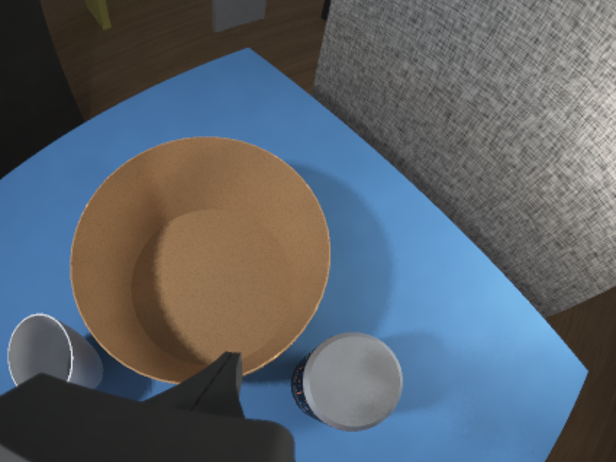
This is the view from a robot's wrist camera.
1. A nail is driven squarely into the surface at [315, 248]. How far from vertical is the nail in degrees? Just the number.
82
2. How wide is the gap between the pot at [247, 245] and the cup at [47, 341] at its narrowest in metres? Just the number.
0.024
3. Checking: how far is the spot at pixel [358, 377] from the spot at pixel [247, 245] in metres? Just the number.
0.203
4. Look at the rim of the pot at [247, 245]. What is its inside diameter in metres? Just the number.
0.221
